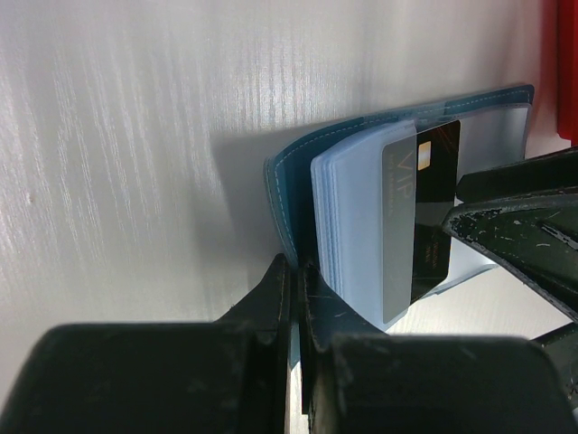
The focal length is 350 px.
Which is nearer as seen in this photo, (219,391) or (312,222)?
(219,391)

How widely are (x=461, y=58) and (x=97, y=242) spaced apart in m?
0.16

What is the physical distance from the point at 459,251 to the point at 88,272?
174mm

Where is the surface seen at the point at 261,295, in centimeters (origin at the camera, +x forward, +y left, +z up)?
(9.7, 0.9, -2.1)

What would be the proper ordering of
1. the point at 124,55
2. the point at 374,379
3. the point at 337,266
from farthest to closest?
the point at 337,266 > the point at 124,55 > the point at 374,379

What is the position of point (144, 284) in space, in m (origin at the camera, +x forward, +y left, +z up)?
(0.129, 0.055, -0.024)

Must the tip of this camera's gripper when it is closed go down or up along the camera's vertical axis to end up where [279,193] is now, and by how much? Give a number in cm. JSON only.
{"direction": "up", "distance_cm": 2.7}

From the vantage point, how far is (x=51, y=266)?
0.11 m

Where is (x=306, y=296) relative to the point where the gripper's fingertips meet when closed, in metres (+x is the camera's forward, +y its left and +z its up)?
(-0.052, -0.003, -0.002)

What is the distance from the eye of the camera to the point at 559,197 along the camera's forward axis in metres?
0.12

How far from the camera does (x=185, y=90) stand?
11.2cm

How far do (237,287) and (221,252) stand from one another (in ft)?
0.06

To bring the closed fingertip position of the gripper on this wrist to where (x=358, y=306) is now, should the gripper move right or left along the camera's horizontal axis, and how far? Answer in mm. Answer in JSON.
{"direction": "right", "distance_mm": 24}

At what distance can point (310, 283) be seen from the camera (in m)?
0.11

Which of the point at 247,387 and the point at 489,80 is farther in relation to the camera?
the point at 489,80

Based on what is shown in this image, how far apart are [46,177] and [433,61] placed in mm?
150

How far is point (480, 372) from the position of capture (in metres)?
0.03

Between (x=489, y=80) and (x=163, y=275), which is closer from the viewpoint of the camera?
(x=163, y=275)

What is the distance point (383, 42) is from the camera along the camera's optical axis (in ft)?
0.45

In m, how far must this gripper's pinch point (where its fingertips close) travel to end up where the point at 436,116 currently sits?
0.09

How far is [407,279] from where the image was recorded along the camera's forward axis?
159 millimetres

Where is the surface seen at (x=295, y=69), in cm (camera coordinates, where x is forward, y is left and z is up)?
(12.5, -0.1, 5.3)

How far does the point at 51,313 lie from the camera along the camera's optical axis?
0.388 feet

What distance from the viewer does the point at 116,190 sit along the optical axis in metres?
0.11

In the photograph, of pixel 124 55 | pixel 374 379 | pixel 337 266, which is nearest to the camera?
pixel 374 379

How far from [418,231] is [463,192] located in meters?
0.04

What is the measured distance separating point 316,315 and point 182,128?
0.244 ft
